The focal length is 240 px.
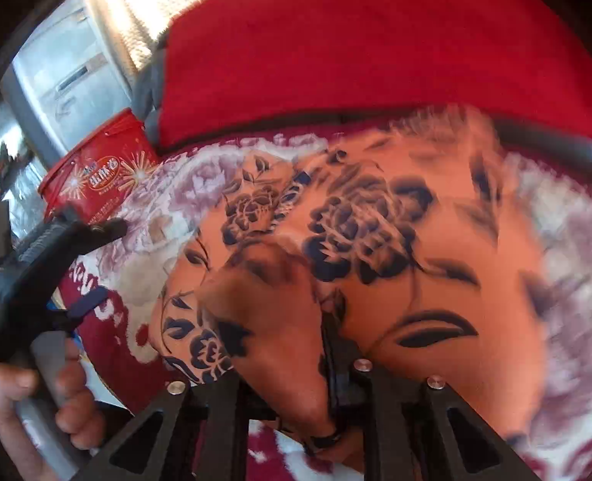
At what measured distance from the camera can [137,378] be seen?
19.8 centimetres

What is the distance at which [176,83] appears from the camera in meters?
0.455

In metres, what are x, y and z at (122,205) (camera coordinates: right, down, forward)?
(-0.373, -0.084, 0.406)

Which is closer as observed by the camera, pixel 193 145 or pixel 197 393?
pixel 197 393

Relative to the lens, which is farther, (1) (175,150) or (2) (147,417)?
(1) (175,150)

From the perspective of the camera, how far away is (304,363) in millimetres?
75

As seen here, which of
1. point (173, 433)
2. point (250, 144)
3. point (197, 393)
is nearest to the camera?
point (173, 433)

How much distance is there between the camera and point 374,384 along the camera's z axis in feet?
0.220

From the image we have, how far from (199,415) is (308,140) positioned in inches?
14.65

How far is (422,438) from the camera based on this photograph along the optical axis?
0.048 m

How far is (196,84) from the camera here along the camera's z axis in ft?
1.408

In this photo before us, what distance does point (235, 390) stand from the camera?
6.9cm

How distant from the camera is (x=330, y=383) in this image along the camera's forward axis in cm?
7.3

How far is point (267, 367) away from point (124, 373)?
280 mm

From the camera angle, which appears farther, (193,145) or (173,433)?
(193,145)

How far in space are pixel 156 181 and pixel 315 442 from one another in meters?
0.533

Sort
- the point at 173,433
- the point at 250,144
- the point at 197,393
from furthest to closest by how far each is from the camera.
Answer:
1. the point at 250,144
2. the point at 197,393
3. the point at 173,433

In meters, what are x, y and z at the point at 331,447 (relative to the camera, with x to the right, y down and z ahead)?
(0.014, 0.081, 0.066)

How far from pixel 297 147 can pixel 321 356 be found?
33.6cm

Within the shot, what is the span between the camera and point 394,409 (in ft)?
0.177

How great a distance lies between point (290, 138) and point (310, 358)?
36.7 cm

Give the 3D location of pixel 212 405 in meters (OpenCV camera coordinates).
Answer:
(-0.029, 0.055, 0.061)
